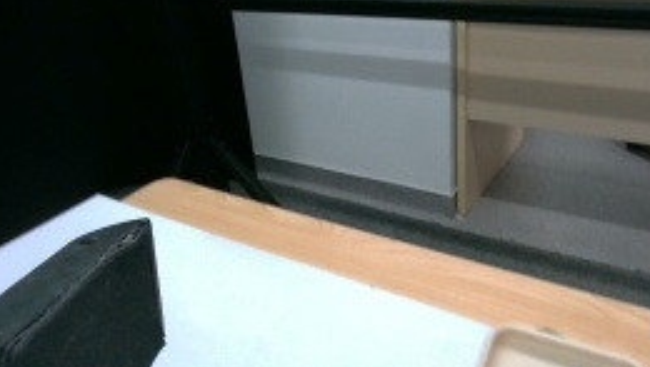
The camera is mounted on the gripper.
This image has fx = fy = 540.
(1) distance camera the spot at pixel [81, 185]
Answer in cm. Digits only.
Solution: 154.2
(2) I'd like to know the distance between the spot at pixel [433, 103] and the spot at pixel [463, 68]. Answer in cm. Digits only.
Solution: 13.1
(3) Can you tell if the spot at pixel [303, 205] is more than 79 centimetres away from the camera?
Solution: yes
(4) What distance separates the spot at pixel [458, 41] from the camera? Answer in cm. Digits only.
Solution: 143.4
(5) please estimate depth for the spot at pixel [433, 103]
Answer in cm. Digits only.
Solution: 153.9
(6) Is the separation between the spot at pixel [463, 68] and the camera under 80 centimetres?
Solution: no
